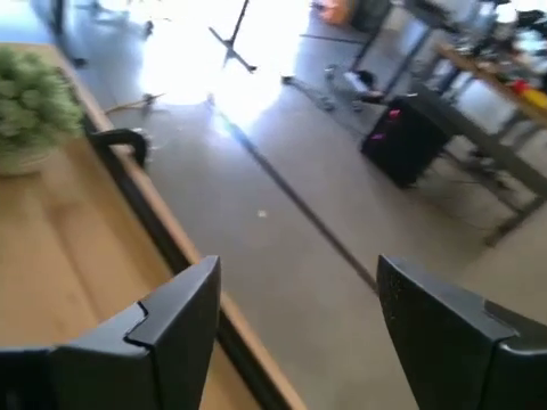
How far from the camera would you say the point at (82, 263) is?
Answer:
Around 402 millimeters.
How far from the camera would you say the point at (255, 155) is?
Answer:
Around 2261 millimeters.
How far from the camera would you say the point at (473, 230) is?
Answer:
Around 2762 millimeters.
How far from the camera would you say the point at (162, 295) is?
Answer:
Around 77 millimeters.
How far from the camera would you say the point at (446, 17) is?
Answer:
Around 3009 millimeters.
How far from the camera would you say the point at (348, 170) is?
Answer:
Around 2608 millimeters.
